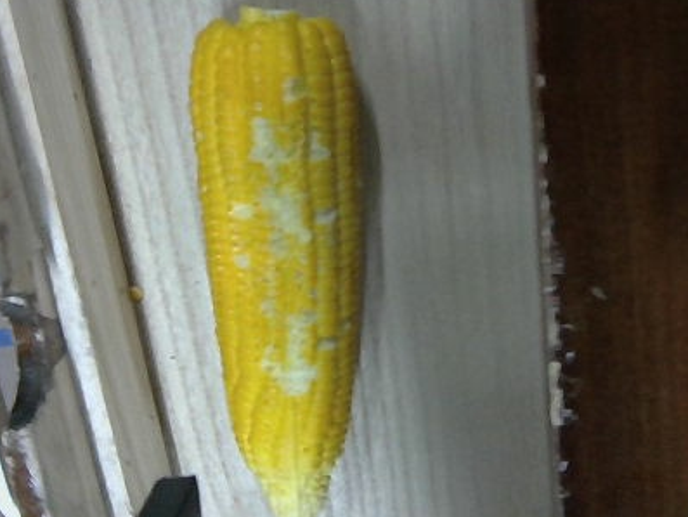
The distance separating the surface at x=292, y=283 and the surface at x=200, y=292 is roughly 6.3 cm.
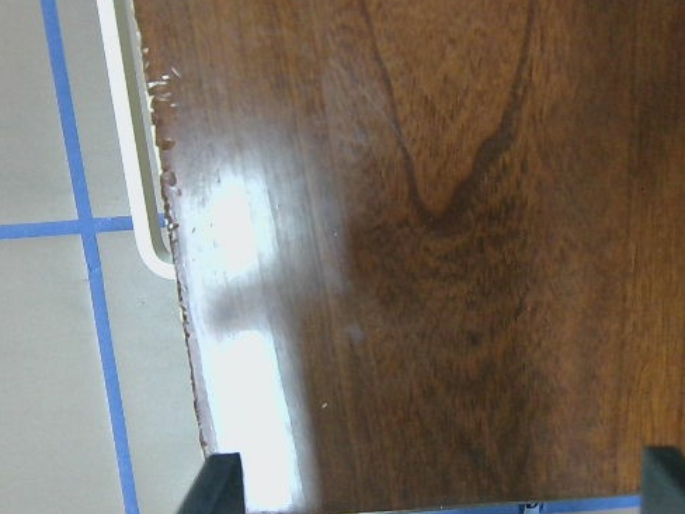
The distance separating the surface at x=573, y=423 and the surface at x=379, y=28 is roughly 16.3 cm.
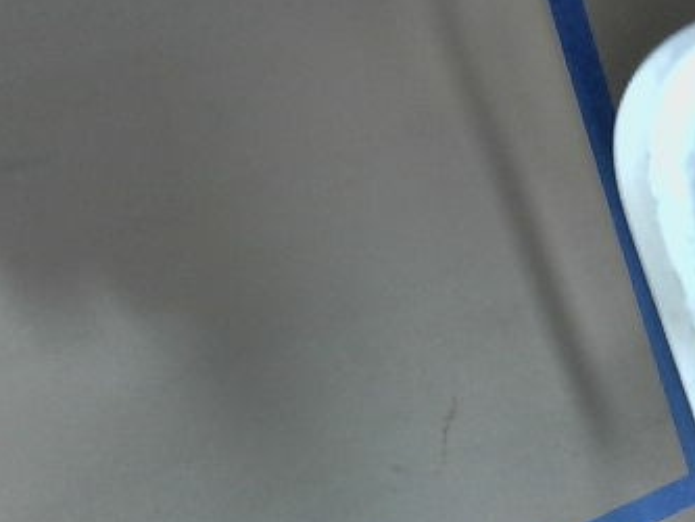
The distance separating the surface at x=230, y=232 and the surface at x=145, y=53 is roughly 4.8 cm.
